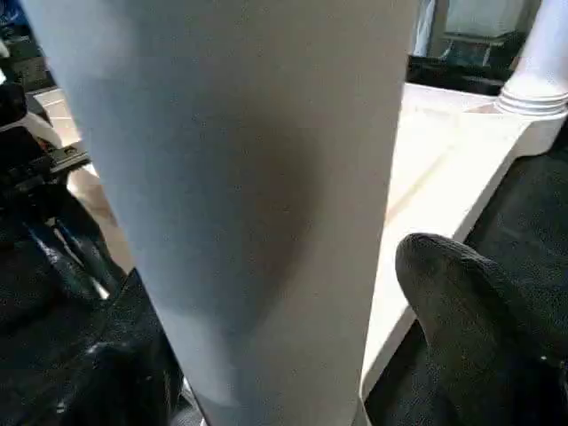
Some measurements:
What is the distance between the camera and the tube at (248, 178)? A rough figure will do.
approx. 4 cm
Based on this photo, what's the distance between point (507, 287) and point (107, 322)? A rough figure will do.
approx. 8 cm
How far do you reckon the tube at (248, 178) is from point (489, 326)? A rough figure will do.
approx. 5 cm
